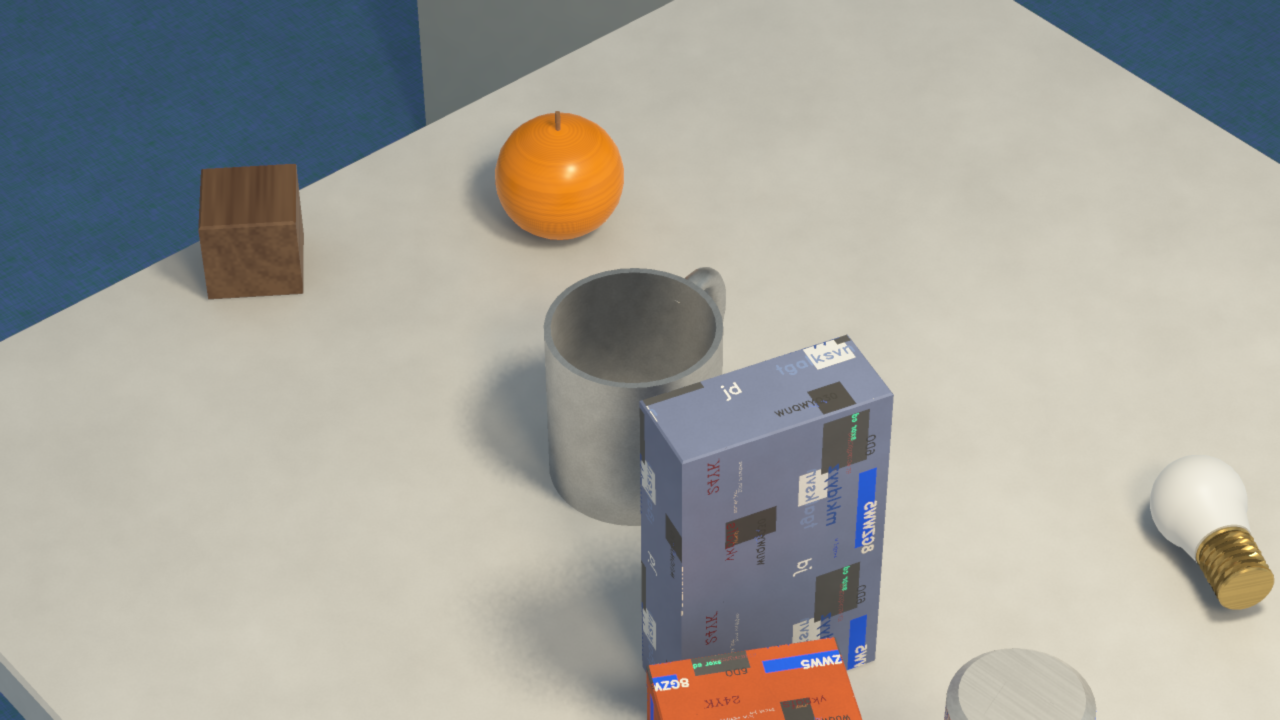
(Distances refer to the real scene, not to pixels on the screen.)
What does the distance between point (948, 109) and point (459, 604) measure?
41.7 centimetres

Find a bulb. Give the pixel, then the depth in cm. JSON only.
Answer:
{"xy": [1212, 527], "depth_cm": 123.3}

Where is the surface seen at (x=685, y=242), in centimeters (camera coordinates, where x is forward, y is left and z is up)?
(142.4, -2.2, 5.7)

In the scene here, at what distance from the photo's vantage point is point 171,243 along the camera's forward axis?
9.242 ft

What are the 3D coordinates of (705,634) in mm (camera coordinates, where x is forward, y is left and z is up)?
(1162, -26, -109)

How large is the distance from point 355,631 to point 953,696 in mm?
308

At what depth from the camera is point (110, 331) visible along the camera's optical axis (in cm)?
137.9

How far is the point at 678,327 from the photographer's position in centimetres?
129.4

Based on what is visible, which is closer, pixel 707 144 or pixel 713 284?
pixel 713 284

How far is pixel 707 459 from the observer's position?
43.15 inches

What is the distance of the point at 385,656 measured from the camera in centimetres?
122.7

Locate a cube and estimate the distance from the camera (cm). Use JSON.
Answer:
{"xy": [251, 231], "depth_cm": 136.8}

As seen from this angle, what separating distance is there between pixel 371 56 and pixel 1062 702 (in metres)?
2.098

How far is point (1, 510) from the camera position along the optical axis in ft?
4.239

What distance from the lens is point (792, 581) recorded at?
1.165 meters

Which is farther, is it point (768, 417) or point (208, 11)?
point (208, 11)

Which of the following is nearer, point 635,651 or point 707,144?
point 635,651

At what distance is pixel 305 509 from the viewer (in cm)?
129.1

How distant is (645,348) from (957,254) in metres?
0.190
